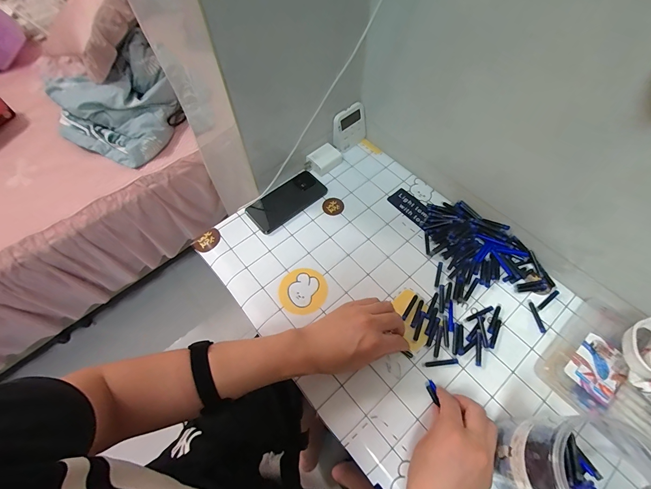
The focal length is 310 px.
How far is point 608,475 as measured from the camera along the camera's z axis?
385 millimetres

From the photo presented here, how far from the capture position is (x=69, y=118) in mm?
1018

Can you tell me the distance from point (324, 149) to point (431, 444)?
20.11 inches

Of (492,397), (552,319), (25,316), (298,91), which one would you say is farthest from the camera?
(25,316)

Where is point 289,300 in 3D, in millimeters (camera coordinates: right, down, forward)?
(-57, 89, 495)

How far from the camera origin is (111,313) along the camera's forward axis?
127.1 cm

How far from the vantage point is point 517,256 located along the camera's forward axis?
0.520m

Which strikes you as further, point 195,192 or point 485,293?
point 195,192

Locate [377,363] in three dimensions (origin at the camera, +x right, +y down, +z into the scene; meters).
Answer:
(0.075, 0.172, 0.449)

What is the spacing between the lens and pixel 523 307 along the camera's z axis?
0.485 m

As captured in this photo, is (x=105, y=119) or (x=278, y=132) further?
(x=105, y=119)

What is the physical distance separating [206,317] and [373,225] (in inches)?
39.16

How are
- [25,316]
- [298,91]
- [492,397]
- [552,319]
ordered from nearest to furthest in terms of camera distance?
[492,397]
[552,319]
[298,91]
[25,316]

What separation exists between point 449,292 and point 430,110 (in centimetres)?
31.9

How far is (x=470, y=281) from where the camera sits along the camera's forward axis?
506 mm

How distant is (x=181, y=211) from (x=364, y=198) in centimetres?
73.2

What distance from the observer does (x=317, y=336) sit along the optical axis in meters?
0.393

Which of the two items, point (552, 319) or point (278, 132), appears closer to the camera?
point (552, 319)

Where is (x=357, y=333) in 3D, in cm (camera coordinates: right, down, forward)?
(4.0, 11.1, 38.7)

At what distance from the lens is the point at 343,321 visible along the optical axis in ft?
1.316

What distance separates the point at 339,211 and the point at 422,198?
0.162m

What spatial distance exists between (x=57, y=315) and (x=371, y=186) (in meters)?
1.098

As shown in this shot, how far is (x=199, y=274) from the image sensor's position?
1312 millimetres
